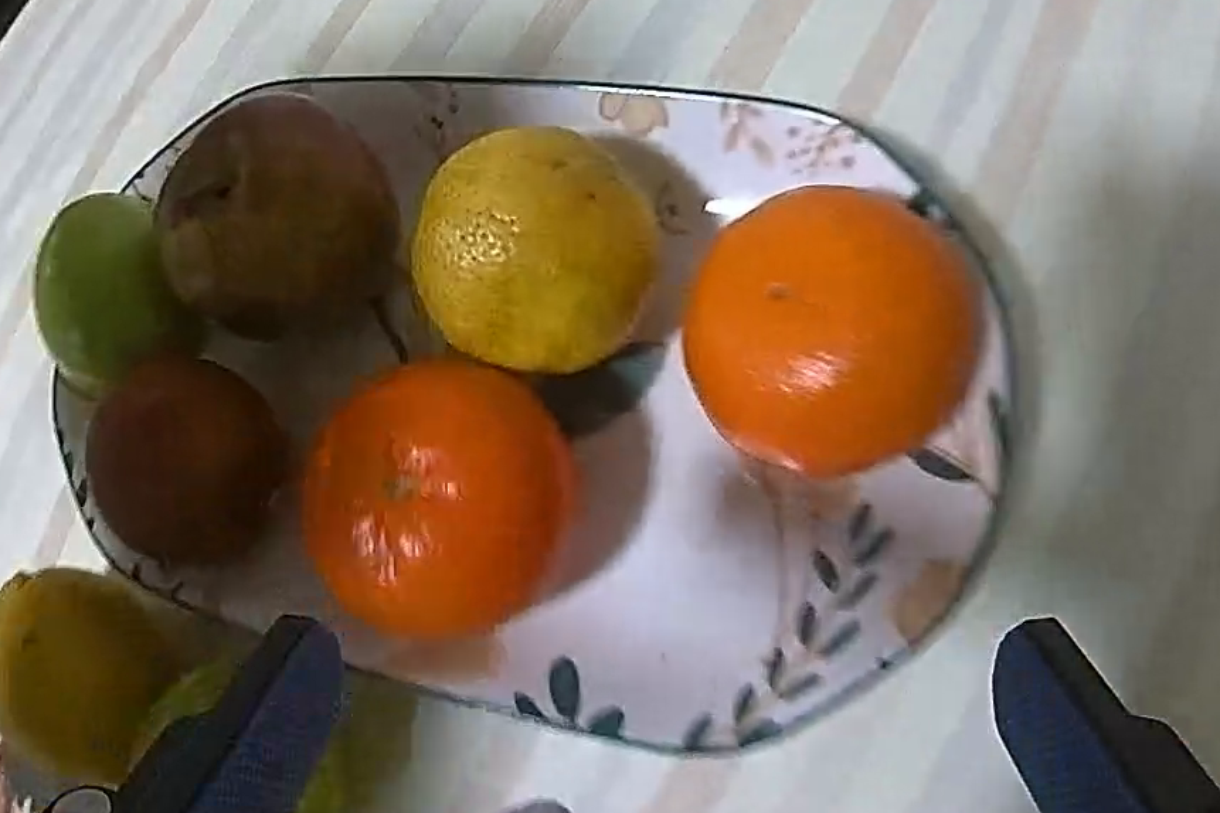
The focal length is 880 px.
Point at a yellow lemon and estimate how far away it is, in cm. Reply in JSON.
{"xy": [532, 251], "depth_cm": 17.9}
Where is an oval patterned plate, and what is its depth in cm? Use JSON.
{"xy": [721, 602], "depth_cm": 20.3}
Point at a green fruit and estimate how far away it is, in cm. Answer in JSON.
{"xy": [106, 309], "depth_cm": 20.1}
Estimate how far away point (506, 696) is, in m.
0.19
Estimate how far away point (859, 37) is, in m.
0.24
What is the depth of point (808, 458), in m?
0.18
